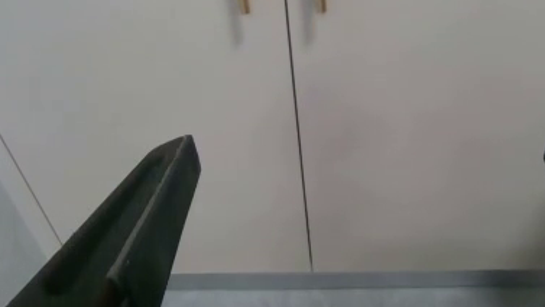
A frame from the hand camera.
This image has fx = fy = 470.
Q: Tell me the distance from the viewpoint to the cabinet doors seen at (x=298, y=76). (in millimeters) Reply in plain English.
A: The cabinet doors seen at (x=298, y=76) has a depth from the camera of 561mm.
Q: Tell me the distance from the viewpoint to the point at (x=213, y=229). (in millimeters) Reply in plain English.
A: The point at (x=213, y=229) has a depth from the camera of 723mm.
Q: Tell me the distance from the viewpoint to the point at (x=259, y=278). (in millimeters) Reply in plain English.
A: The point at (x=259, y=278) has a depth from the camera of 848mm.
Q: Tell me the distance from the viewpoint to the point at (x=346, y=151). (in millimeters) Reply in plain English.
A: The point at (x=346, y=151) has a depth from the camera of 615mm.
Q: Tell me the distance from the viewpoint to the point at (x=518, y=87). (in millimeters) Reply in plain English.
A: The point at (x=518, y=87) has a depth from the camera of 533mm.
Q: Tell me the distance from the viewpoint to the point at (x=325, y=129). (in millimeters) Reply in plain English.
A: The point at (x=325, y=129) has a depth from the camera of 599mm.
